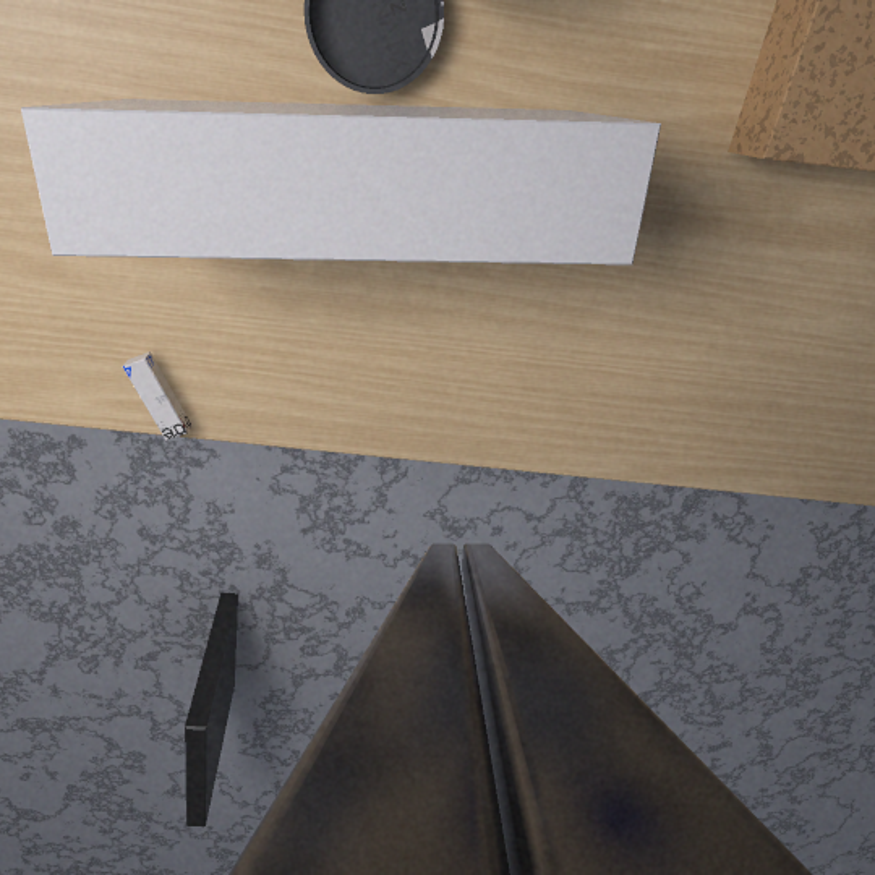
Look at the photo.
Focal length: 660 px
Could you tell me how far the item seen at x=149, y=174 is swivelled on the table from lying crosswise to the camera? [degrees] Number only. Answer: 4
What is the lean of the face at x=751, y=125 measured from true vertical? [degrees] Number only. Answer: 0
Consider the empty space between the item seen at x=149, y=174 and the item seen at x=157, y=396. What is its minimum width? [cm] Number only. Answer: 9
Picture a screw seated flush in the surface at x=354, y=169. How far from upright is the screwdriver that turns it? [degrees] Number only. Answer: 0
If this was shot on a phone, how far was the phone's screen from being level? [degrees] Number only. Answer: 29
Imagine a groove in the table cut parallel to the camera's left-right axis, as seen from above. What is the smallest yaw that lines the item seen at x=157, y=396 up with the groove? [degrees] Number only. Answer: 73
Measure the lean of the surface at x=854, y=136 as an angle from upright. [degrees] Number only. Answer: 90
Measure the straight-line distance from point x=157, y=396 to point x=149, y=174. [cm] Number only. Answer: 20
